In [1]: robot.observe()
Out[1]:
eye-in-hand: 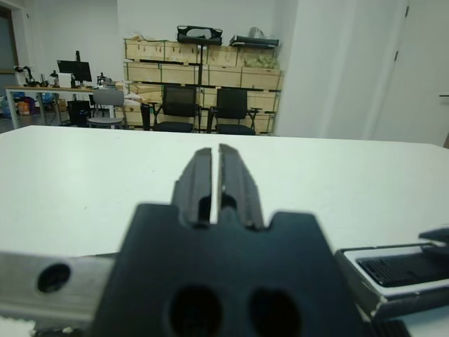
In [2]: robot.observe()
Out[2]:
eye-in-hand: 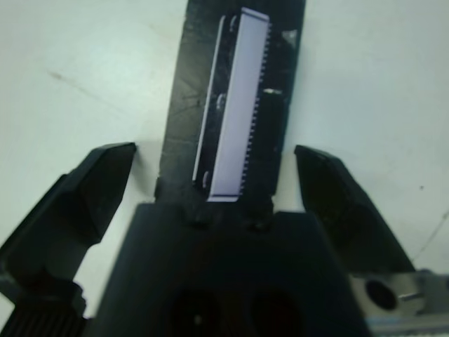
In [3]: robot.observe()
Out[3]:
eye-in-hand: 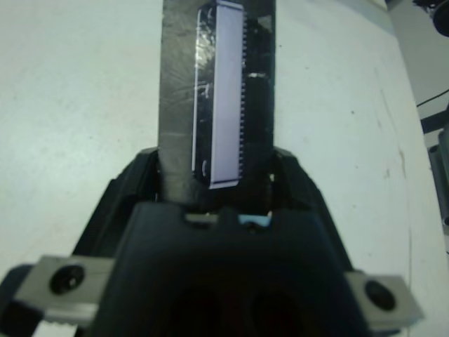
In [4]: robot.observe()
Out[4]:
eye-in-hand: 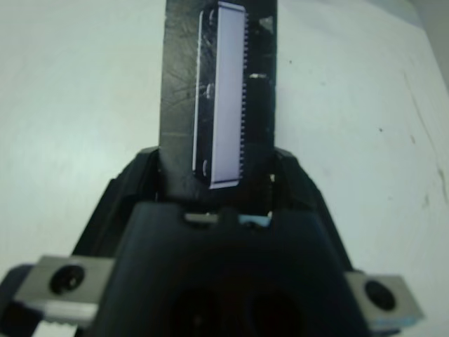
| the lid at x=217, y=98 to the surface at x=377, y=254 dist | 14 centimetres |
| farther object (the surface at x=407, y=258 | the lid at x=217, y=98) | the surface at x=407, y=258 |
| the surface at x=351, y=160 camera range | 15 centimetres |
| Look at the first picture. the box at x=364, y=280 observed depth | 16 centimetres |
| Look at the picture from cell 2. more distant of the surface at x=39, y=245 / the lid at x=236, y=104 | the lid at x=236, y=104 |
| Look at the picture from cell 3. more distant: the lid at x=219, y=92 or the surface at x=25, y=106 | the surface at x=25, y=106 |
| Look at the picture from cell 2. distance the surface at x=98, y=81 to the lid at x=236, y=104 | 8 centimetres |
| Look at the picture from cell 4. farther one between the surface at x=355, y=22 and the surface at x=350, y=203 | the surface at x=355, y=22 |
